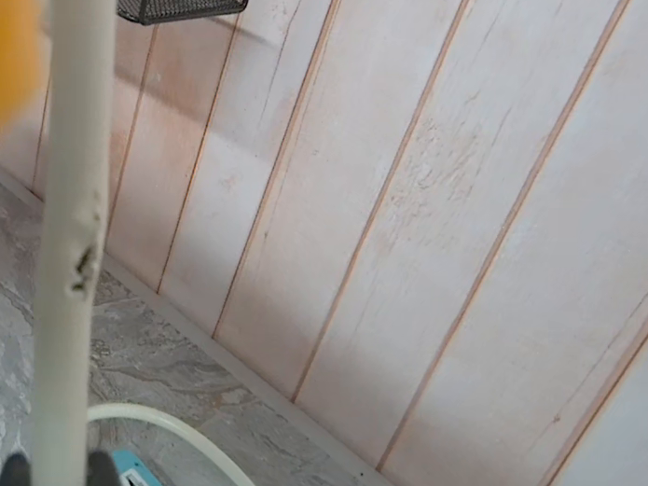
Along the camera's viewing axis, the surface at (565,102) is 43.3 cm out.
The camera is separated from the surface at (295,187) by 51.5 cm.
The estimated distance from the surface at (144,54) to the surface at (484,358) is 33.1 cm.
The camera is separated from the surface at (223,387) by 50.8 cm.
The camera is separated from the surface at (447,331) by 49.9 cm.
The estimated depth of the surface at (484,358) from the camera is 49.3 cm.
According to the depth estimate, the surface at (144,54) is 53.9 cm from the camera.
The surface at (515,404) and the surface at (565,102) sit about 18.1 cm from each other.
